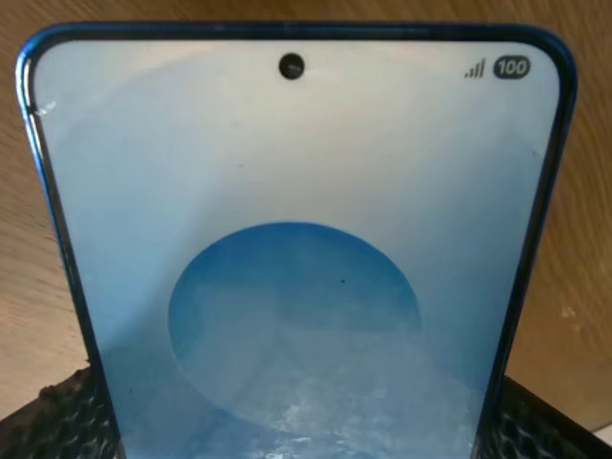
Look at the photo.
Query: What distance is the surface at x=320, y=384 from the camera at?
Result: The surface at x=320, y=384 sits 8.5 cm from the camera.
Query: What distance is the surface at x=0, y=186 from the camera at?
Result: The surface at x=0, y=186 sits 16.1 cm from the camera.
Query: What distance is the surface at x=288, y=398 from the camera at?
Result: The surface at x=288, y=398 sits 8.7 cm from the camera.
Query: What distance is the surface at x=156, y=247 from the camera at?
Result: The surface at x=156, y=247 sits 7.2 cm from the camera.
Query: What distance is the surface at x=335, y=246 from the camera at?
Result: The surface at x=335, y=246 sits 7.1 cm from the camera.
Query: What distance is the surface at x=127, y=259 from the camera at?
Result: The surface at x=127, y=259 sits 7.3 cm from the camera.
